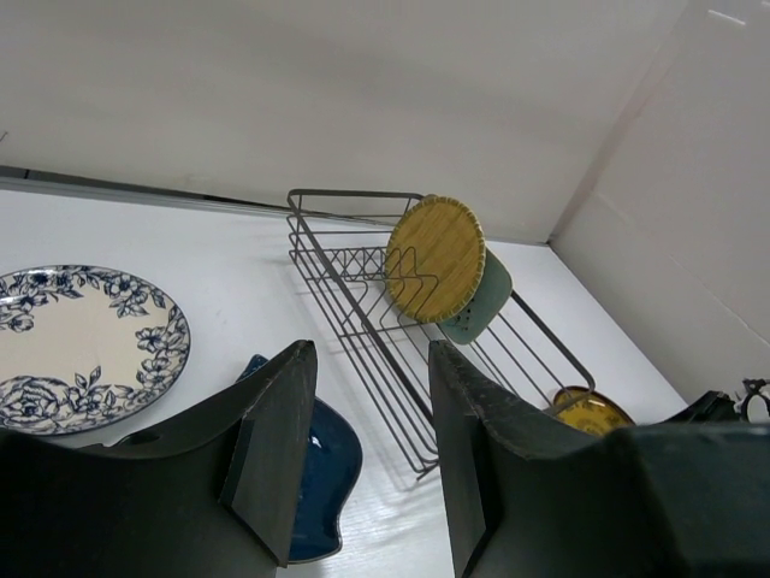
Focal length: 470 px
How far ahead of the fingertips is the dark blue plate at pixel column 335, row 456, measured along the gripper's pointing direction? -> 3.3 inches
How far is the blue-floral white round plate at pixel column 94, row 342 in front of your fingers, counting only the direction they point? -> 7.2 inches
The gripper needs to line up with the dark blue plate at pixel column 335, row 456; what side-to-side move does that take? -> left 1.8 inches
Looking down from my wrist, is the blue-floral white round plate at pixel column 94, row 342 off to my left? Yes or no? -> yes
